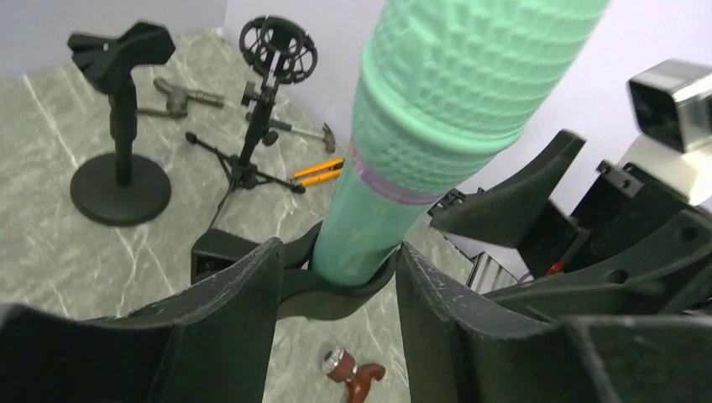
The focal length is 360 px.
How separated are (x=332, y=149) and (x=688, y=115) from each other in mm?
544

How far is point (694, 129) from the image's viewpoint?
18.9 cm

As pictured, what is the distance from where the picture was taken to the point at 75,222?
0.422 meters

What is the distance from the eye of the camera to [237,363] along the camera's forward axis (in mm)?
88

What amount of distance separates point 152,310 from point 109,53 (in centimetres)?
31.3

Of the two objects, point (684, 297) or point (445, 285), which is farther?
point (684, 297)

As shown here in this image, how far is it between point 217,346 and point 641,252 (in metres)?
0.193

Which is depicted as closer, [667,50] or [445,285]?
[445,285]

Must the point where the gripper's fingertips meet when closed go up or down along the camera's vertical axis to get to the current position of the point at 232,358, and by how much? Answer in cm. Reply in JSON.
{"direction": "down", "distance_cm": 1.9}

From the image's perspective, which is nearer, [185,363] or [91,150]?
[185,363]

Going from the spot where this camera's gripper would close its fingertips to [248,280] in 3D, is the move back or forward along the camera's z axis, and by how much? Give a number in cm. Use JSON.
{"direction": "back", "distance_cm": 5.2}

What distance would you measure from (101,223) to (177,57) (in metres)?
0.347

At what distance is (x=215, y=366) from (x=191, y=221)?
45.7cm

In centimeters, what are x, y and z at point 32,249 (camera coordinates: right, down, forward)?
(-35.0, 5.0, 38.8)

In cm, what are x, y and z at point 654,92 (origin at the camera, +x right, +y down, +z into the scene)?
(16.5, -6.1, 19.7)

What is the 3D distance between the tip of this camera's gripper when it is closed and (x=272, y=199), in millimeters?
437

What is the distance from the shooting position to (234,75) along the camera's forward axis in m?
0.676

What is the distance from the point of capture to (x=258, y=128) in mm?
427

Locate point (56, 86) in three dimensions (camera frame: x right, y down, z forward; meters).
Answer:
(-0.416, -0.163, 0.500)

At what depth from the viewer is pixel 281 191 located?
1.919ft

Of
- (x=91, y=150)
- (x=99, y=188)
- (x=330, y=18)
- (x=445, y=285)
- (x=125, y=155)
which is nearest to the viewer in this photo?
(x=445, y=285)

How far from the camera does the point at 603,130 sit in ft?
1.655

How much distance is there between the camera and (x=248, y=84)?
1.290ft

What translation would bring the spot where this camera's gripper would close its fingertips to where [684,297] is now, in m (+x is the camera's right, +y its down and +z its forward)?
(0.158, 0.026, 0.016)

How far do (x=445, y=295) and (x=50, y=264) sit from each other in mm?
465

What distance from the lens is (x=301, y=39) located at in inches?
17.70

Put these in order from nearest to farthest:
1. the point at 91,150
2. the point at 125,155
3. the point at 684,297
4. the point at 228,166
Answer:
the point at 684,297 → the point at 125,155 → the point at 91,150 → the point at 228,166
